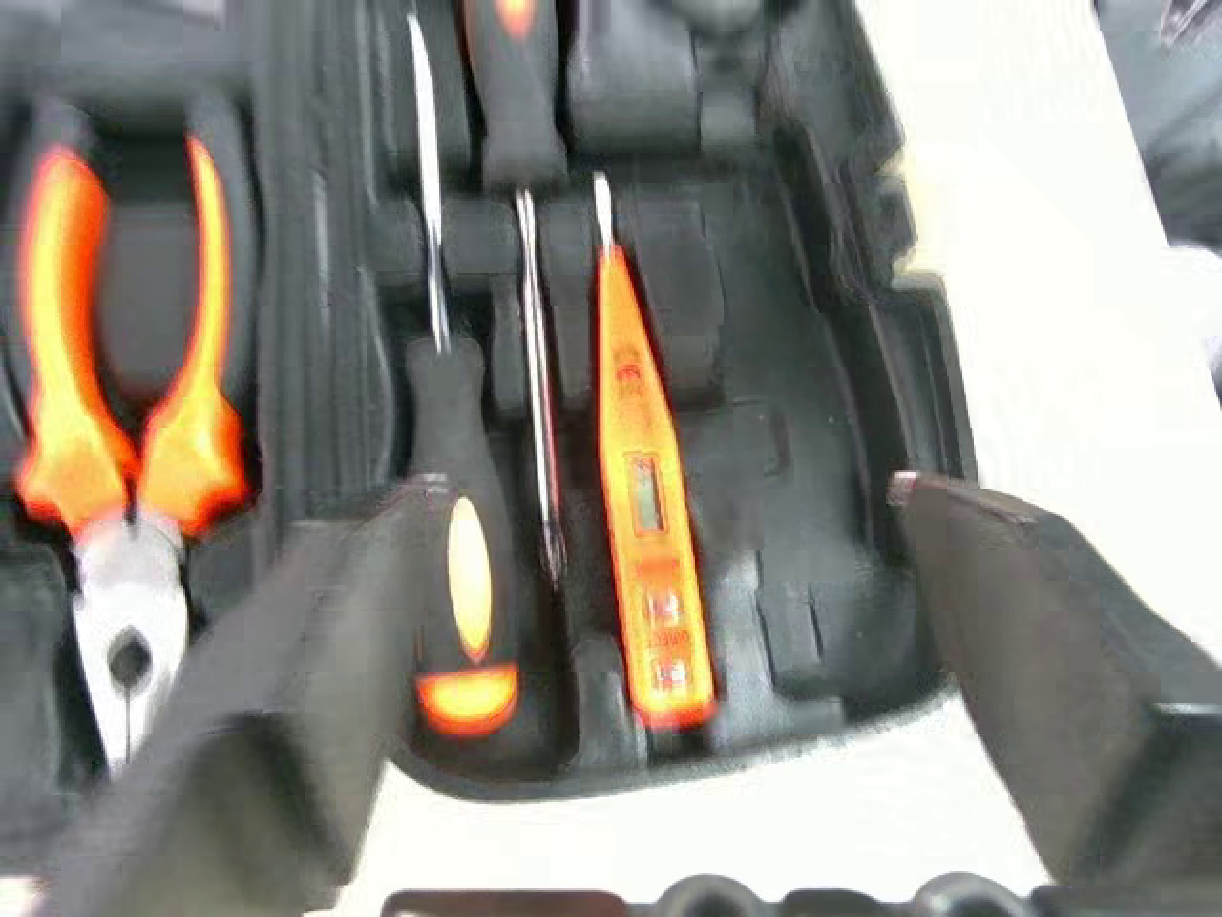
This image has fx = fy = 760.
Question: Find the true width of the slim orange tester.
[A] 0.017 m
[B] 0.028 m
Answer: A

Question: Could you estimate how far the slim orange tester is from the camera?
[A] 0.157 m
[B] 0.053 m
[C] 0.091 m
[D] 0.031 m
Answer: A

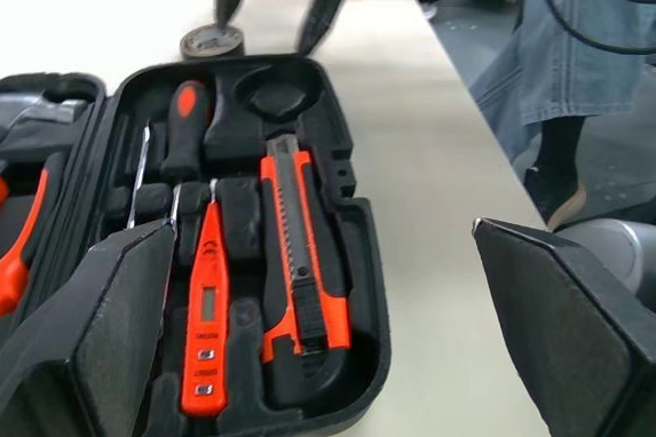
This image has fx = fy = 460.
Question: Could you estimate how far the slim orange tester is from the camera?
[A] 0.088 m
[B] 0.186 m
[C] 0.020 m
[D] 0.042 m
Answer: B

